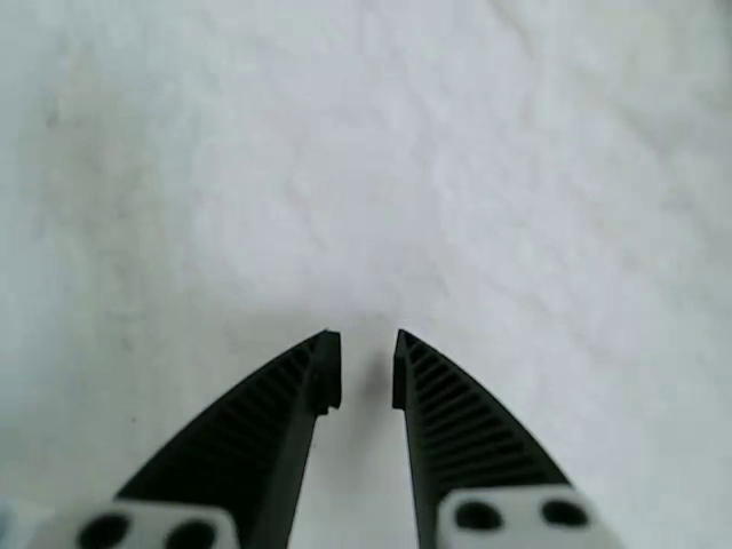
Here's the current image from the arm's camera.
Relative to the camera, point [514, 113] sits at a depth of 13.0 centimeters.
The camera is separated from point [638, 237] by 12.4 centimeters.
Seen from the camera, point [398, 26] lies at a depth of 13.6 centimeters.
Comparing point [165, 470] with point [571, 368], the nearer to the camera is point [165, 470].
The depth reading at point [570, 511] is 7.5 centimeters.
